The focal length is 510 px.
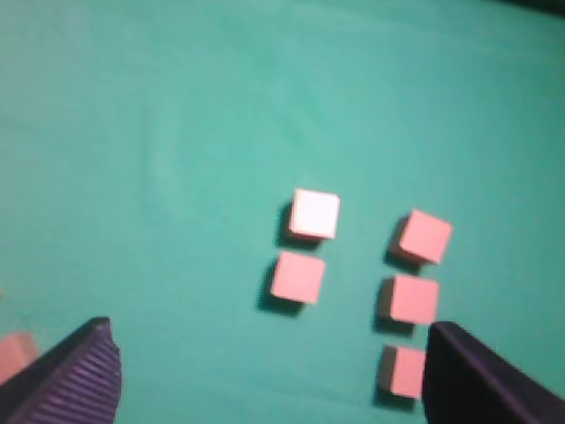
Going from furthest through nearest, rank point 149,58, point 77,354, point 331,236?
point 149,58, point 331,236, point 77,354

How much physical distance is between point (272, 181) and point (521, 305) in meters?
0.210

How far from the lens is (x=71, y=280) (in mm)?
354

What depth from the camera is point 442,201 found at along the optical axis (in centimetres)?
40.4

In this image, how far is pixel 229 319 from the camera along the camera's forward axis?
1.189 feet

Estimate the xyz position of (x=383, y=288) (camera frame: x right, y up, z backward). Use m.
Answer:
(0.073, -0.055, -0.375)

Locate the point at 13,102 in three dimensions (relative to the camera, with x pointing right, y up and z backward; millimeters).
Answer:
(-199, 81, -378)

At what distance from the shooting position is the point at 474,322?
0.387 meters

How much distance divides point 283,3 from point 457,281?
0.863 feet

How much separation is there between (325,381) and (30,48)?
1.086 feet

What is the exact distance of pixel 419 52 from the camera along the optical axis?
17.10 inches

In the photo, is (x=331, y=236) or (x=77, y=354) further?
(x=331, y=236)

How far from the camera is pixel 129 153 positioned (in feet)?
1.245

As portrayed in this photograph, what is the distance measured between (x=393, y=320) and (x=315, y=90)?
18.9cm

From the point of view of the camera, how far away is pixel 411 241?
0.364 m

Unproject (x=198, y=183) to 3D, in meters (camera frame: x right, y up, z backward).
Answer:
(-0.063, 0.021, -0.380)

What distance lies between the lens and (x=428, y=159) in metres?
0.411

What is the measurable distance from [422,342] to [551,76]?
0.257 meters

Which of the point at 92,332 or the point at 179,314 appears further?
the point at 179,314

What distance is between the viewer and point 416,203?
0.401 m

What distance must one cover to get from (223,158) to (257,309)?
0.377 ft

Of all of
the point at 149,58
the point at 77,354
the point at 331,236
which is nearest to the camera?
the point at 77,354
